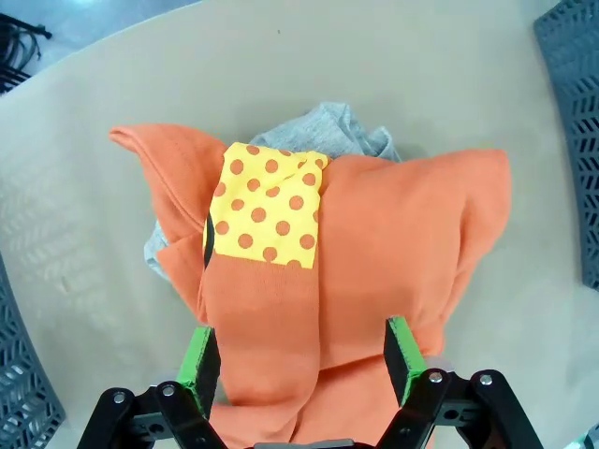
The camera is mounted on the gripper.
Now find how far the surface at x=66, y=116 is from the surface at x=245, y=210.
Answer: My estimate is 7.9 inches.
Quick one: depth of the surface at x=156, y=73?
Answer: I'd say 8.7 inches.
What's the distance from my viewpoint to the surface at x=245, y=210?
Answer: About 5.7 inches.
